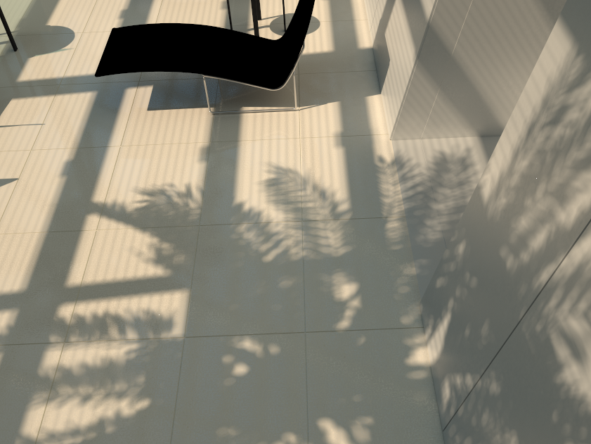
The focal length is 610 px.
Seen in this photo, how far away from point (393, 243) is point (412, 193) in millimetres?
616

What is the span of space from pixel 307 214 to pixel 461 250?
1655 millimetres

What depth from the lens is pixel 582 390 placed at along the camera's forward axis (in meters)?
2.23

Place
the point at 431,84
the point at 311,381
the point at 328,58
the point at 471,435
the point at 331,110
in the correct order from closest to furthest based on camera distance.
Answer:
1. the point at 471,435
2. the point at 311,381
3. the point at 431,84
4. the point at 331,110
5. the point at 328,58

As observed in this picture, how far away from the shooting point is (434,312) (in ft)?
12.8

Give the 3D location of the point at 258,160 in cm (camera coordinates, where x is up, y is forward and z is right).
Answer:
(52, 558, -32)

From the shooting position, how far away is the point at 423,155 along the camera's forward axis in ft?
18.1

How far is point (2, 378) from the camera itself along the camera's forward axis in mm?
3940

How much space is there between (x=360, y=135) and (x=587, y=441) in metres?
4.01

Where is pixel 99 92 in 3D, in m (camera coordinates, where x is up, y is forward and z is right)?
(1.27, 6.58, -1.98)

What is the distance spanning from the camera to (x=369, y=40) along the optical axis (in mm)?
7125

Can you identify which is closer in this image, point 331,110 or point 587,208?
point 587,208

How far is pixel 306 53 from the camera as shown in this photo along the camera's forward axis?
698cm

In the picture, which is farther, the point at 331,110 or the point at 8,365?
the point at 331,110

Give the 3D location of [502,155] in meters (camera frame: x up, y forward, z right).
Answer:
(0.34, 3.29, 1.08)

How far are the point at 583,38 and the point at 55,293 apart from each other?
12.1 feet

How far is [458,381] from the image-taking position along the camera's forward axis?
3.35 metres

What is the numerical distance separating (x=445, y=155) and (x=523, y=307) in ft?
9.49

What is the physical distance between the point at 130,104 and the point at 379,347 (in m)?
3.80

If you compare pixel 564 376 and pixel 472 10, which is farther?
pixel 472 10

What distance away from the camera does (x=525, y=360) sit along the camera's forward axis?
2.68 m

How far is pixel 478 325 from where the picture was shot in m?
3.22

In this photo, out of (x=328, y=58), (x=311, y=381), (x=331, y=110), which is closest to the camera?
(x=311, y=381)
